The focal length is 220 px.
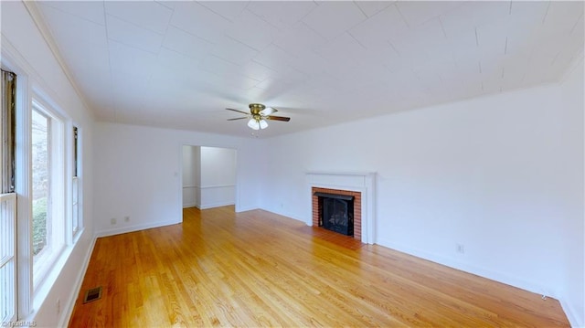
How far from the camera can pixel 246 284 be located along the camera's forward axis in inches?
104

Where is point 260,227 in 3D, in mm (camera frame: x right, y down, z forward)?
(-751, 1461, 5031)

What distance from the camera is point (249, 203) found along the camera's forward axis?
6754 millimetres

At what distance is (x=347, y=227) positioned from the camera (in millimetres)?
4387

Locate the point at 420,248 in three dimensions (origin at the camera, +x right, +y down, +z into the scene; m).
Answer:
(1.99, 1.30, 3.36)

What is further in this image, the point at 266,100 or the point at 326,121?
the point at 326,121

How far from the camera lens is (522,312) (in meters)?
2.11

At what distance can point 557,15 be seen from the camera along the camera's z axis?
128cm

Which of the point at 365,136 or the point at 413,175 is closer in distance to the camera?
the point at 413,175

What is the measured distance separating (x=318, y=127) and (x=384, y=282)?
131 inches

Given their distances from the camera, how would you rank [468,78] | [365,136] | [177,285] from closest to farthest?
[468,78] → [177,285] → [365,136]

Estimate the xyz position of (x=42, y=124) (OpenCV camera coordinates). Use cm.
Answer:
(-224, -35, 194)

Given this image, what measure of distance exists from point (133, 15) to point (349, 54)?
4.78ft

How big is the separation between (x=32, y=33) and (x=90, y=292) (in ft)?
8.51

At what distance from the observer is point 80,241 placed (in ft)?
9.20

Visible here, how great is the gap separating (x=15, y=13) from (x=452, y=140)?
13.6ft

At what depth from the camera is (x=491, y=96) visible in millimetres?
2709

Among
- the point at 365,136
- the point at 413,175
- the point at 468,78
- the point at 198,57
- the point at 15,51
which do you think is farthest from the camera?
the point at 365,136

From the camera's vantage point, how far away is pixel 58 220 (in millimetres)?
2240

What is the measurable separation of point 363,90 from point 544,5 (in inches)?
58.7

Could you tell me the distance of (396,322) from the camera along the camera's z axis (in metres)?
1.99

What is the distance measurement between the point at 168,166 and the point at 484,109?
5932mm

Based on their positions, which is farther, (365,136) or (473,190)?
(365,136)
